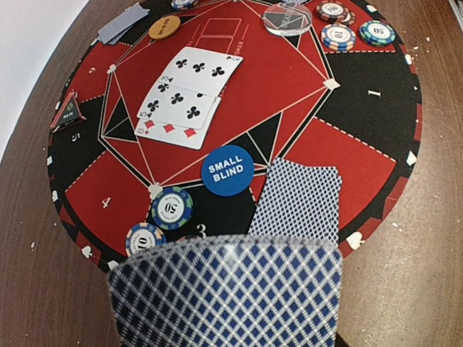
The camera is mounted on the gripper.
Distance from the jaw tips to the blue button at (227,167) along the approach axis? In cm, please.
16.1 cm.
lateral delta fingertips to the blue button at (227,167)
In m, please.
Left: 0.010 m.
